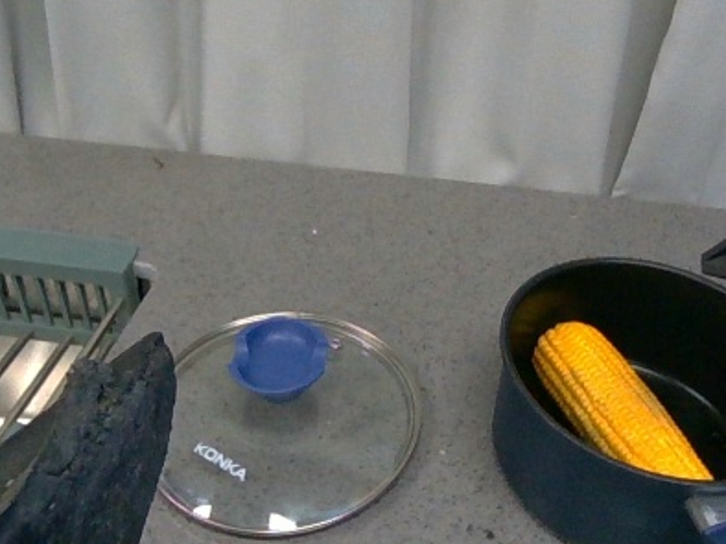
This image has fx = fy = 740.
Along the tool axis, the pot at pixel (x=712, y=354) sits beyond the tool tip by 281 millimetres.
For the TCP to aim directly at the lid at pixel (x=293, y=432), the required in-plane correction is 78 millimetres left and 266 millimetres down.
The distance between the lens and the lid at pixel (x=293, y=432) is 449 millimetres.
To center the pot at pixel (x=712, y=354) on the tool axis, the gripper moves 183 millimetres right and 234 millimetres down.
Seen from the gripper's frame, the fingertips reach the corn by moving 106 millimetres right, 224 millimetres down and 223 millimetres forward.
